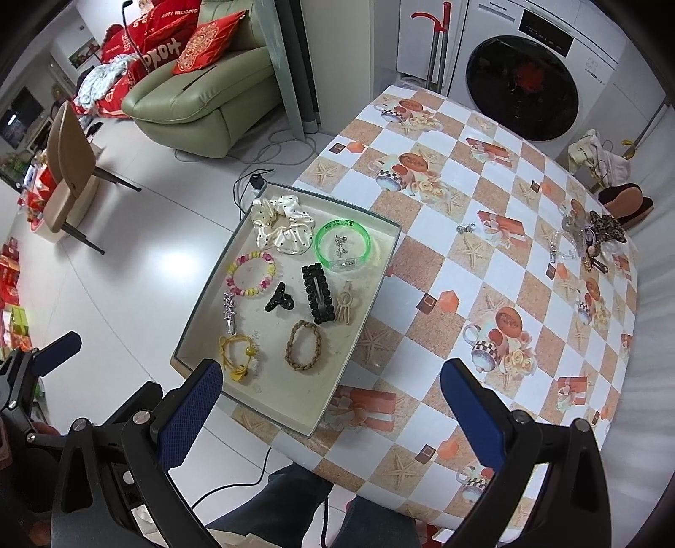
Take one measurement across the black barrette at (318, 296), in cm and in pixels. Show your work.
Physical size ≈ 7.8 cm
Edges: (311, 265), (325, 321)
Apparent size = √((325 - 311)² + (321 - 265)²) = 58 px
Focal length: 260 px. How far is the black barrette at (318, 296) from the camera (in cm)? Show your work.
Distance = focal length × physical size / apparent size = 260 × 7.8 / 58 = 35.0 cm
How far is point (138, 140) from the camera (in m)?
1.386
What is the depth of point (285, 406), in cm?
30.5
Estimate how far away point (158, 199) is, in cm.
114.9
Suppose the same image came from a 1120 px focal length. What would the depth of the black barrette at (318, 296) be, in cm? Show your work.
Distance = focal length × physical size / apparent size = 1120 × 7.8 / 58 = 150.6 cm
